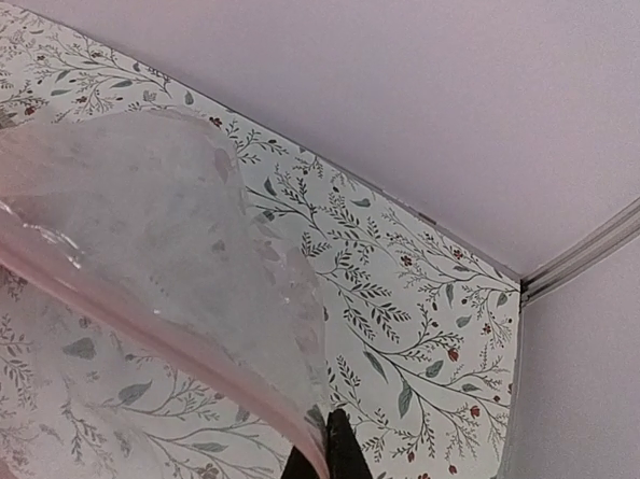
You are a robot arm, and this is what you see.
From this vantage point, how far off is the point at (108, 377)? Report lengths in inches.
Estimated at 10.2 in.

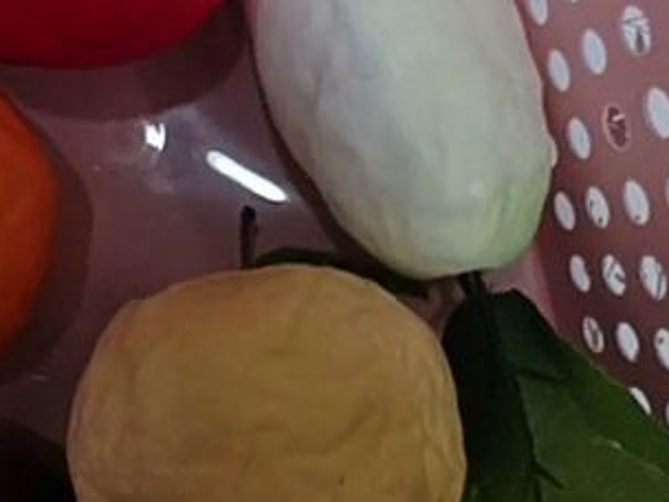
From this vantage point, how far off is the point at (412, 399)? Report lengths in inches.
Estimated at 4.8 in.

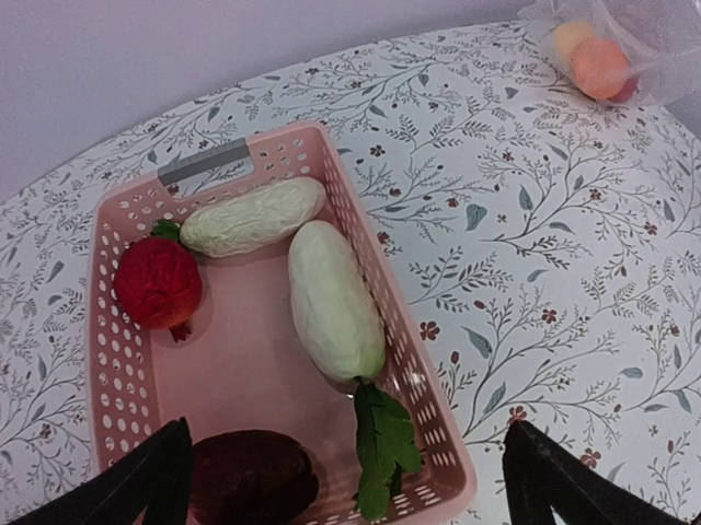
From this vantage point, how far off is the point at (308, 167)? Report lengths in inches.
Estimated at 12.7 in.

